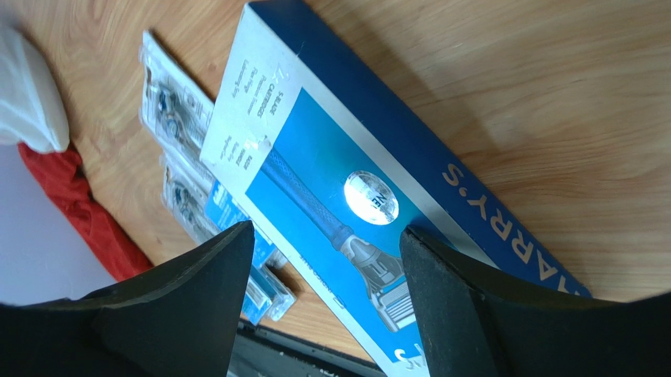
Euclidean distance, fingertips → the dark-blue card razor pack @ 332,165? (Unit: m) 0.027 metres.
How far is the barcode laterally from where the fingertips are? (Unit: m) 0.068 metres to the left.
Please estimate how far the barcode lies ahead of the gripper tips along its pointing axis. (Unit: m) 0.037 metres.
